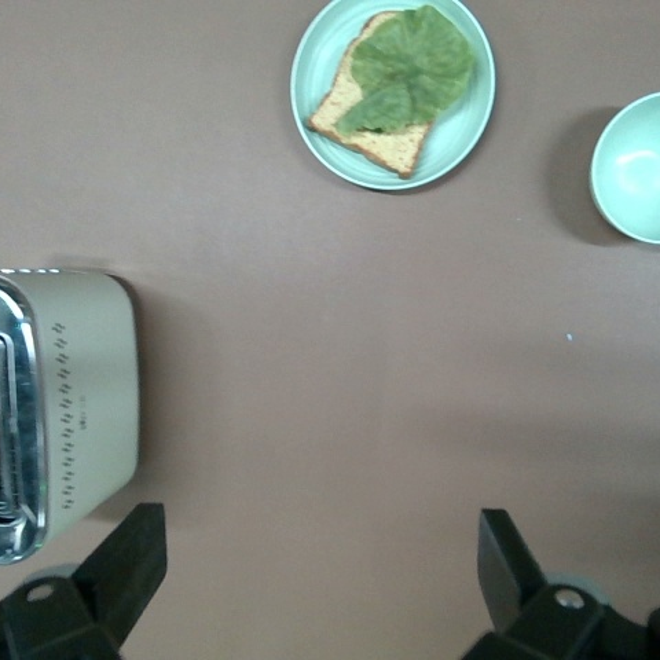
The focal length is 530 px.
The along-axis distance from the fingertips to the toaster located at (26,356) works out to 0.265 m.
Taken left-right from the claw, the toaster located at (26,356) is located 0.256 m left.
